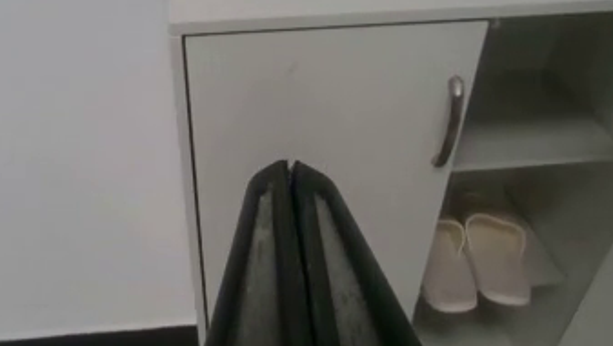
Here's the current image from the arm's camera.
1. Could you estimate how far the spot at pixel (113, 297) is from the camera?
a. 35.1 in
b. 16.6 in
a. 35.1 in
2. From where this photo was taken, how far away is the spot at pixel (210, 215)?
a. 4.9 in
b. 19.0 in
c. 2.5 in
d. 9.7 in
b. 19.0 in
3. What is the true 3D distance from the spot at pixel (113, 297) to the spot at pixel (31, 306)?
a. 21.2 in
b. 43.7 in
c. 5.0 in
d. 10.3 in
c. 5.0 in
